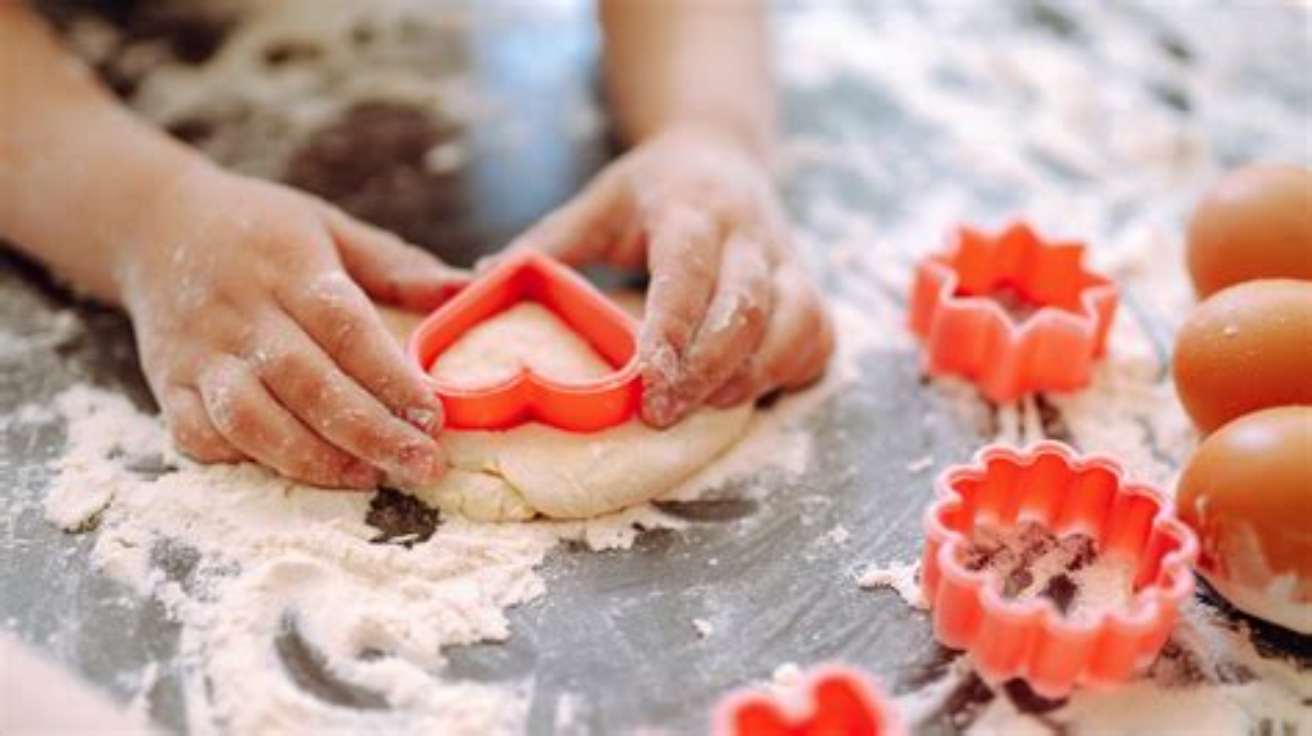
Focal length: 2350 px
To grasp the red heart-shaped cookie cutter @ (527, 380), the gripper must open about 5.7 cm.
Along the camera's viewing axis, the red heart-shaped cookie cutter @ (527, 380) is 58.3 cm out.
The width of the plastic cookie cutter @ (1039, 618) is 6.2 cm.
